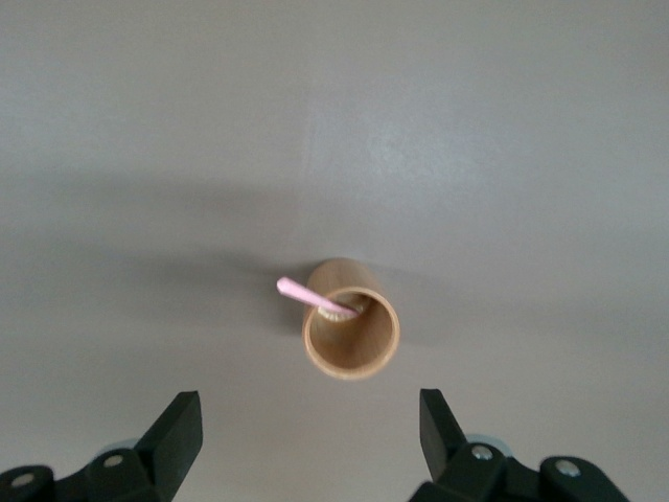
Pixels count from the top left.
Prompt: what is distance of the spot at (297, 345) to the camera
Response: Around 46 cm

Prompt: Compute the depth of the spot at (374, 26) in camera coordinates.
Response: Around 40 cm

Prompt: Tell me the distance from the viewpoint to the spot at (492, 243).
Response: Around 45 cm

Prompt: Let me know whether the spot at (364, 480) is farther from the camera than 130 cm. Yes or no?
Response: No

